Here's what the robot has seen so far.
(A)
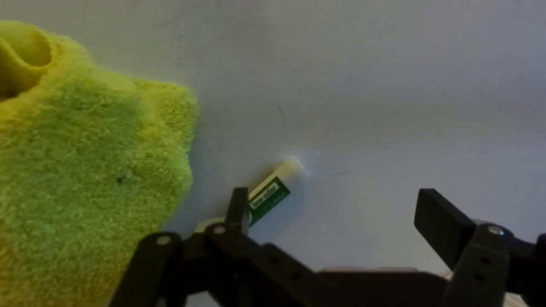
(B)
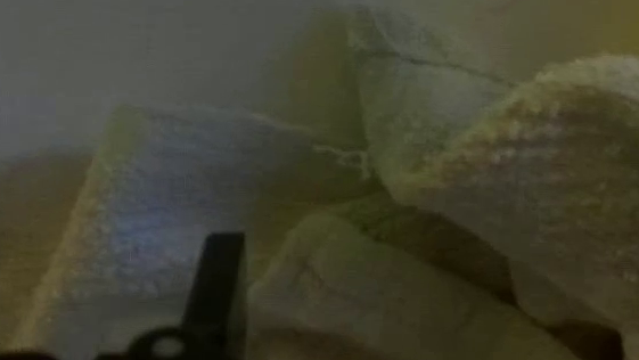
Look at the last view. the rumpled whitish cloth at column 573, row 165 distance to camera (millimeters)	147
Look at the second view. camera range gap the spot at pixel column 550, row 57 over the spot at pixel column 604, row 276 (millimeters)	39
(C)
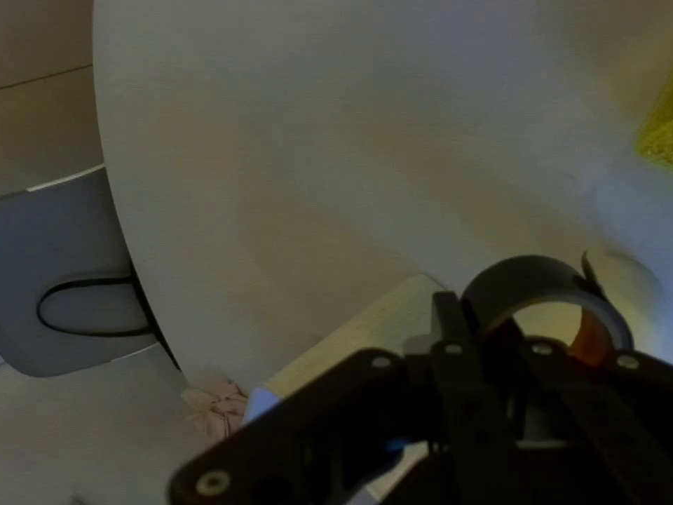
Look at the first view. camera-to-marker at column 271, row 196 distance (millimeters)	204
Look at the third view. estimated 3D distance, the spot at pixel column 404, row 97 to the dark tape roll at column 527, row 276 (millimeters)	219
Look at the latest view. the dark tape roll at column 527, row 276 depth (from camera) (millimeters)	150
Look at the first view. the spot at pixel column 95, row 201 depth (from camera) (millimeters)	136
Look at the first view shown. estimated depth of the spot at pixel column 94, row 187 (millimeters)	135
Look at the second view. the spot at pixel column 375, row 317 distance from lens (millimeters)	185
